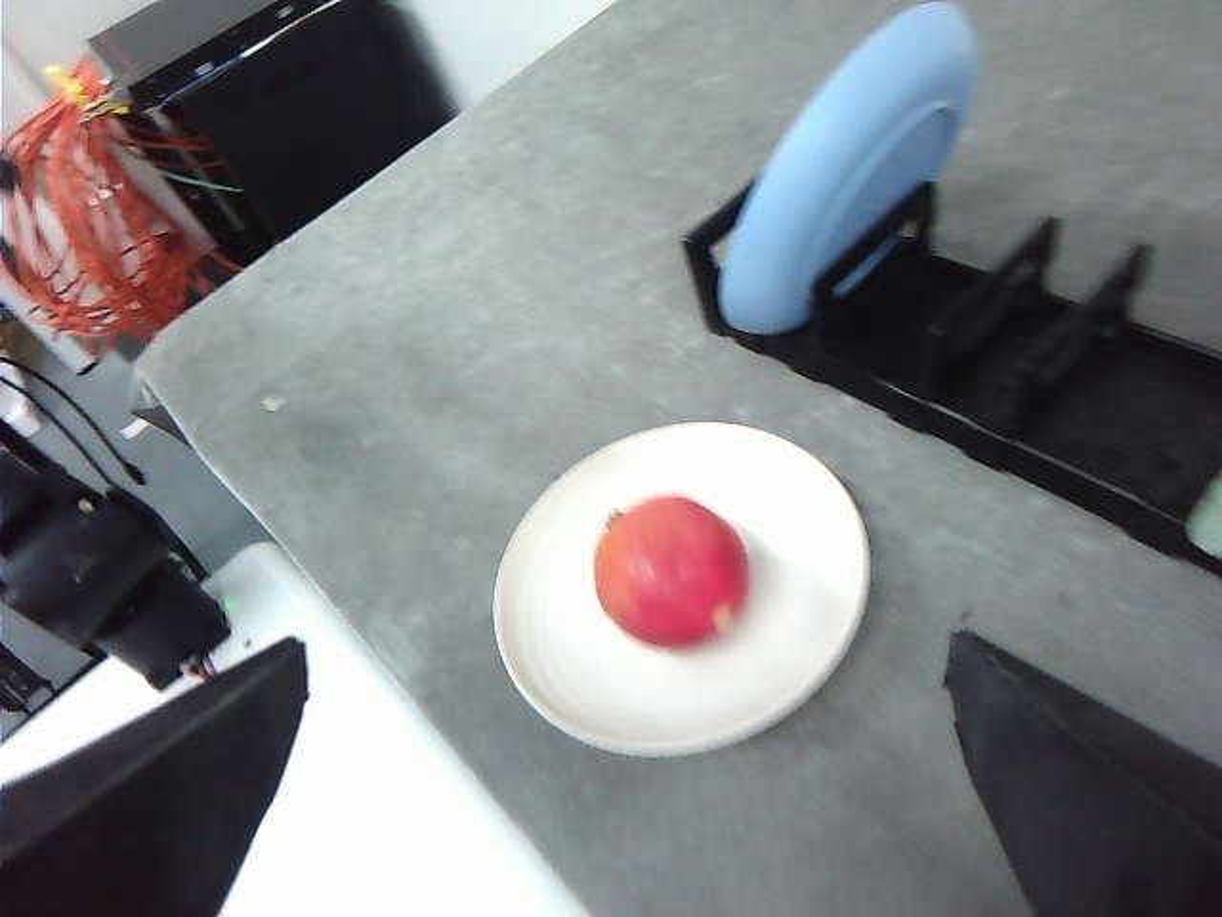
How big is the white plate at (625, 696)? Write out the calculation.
Physical size ~ 20.0 cm
Edges: (501, 649), (863, 528)
Size in the image = sqrt((863 - 501)**2 + (649 - 528)**2) = 382 px
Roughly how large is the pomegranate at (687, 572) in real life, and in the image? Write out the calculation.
Physical size ~ 7.6 cm
Edges: (594, 572), (747, 572)
Size in the image = 747 - 594 = 153 px
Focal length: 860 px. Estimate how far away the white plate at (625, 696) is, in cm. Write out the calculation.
Depth = focal length * physical size / size in the image = 860 * 20.0 / 382 = 45.0 cm
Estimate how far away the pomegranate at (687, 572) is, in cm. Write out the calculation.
Depth = focal length * physical size / size in the image = 860 * 7.6 / 153 = 42.7 cm
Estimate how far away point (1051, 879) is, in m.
0.092
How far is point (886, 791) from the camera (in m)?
0.382
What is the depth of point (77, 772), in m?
0.085
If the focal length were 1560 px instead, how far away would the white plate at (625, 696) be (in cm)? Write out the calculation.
Depth = focal length * physical size / size in the image = 1560 * 20.0 / 382 = 81.7 cm
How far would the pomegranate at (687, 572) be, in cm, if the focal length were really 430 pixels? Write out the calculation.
Depth = focal length * physical size / size in the image = 430 * 7.6 / 153 = 21.4 cm
